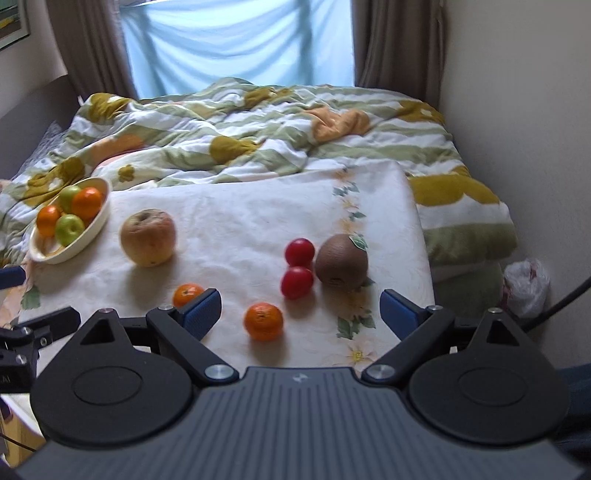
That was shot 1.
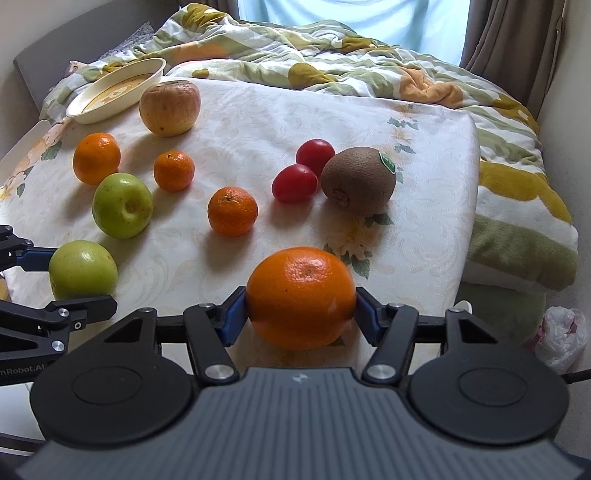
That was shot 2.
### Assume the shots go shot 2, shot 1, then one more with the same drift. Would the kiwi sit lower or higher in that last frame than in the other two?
lower

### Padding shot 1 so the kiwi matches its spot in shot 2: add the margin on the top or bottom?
bottom

